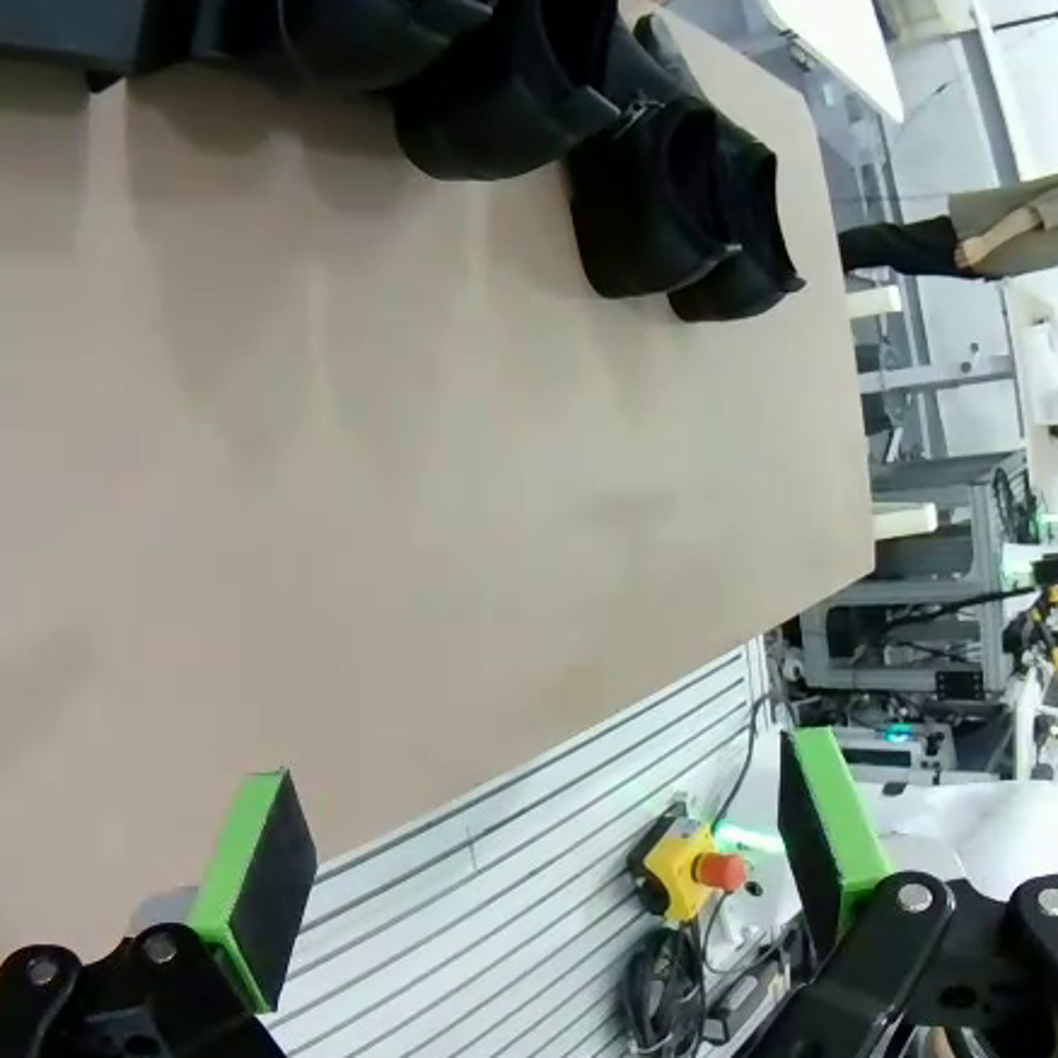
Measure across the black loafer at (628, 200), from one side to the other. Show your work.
True span ~ 10.5 cm
Edge pixels: (570, 208), (717, 189)
Span in pixels = sqrt((717 - 570)**2 + (208 - 189)**2) = 148 px
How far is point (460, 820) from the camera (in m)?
0.673
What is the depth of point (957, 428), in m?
3.783
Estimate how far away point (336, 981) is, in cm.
57.1
